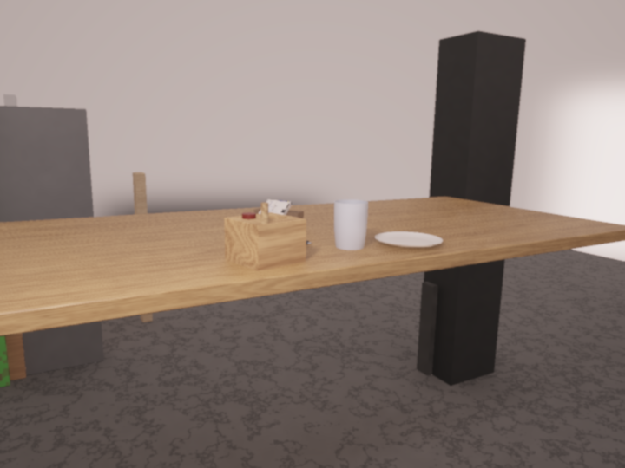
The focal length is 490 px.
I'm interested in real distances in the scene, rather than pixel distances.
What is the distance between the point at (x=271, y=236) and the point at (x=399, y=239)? 360 mm
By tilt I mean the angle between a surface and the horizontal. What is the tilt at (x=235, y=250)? 90 deg
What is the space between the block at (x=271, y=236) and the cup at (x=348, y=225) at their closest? 116 mm
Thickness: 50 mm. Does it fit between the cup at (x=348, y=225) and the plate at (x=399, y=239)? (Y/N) N
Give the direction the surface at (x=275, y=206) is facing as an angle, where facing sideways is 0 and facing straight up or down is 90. 60 deg
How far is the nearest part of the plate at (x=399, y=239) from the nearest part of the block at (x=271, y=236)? 204 mm
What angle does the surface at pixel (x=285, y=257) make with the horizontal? 90 deg
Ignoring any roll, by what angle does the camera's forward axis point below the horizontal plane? 11 deg
